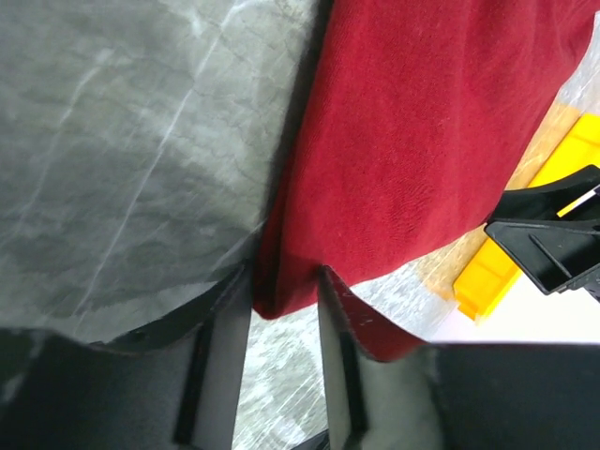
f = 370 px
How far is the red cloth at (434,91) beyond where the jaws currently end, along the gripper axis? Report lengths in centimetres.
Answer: Approximately 4.7cm.
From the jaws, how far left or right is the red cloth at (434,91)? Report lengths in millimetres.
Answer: Right by 57mm.
